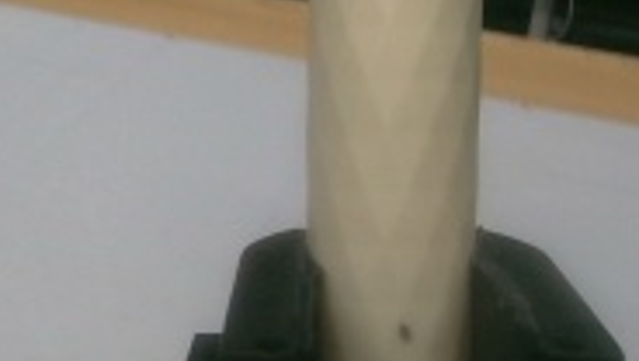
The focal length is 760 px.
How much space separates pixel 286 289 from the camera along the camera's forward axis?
0.287 ft

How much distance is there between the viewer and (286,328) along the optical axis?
79mm

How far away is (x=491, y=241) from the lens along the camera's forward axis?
98 millimetres

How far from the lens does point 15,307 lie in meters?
0.279

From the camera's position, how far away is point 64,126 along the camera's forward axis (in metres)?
0.370

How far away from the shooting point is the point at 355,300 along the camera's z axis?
89 mm

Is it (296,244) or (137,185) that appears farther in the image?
(137,185)

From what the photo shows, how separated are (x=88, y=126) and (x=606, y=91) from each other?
0.265m

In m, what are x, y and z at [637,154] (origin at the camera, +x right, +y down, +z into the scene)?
(0.141, -0.011, 0.337)

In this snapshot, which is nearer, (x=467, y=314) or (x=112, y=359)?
(x=467, y=314)

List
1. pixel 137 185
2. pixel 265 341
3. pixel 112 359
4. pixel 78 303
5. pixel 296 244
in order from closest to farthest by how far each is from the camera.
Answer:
pixel 265 341
pixel 296 244
pixel 112 359
pixel 78 303
pixel 137 185

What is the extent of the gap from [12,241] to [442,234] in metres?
0.260

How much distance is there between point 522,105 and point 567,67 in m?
0.075

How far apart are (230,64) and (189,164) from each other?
86 millimetres

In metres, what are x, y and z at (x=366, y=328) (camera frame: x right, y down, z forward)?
(0.006, 0.018, 0.089)

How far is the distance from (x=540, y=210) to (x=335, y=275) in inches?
9.33

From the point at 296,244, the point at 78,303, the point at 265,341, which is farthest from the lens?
the point at 78,303

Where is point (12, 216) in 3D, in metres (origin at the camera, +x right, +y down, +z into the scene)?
(-0.130, 0.016, 0.319)

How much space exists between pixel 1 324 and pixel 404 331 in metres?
0.225

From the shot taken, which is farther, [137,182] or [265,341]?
[137,182]

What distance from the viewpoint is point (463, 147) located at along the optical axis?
92 millimetres

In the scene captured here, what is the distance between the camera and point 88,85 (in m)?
0.399

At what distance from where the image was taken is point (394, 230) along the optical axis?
8.9 centimetres
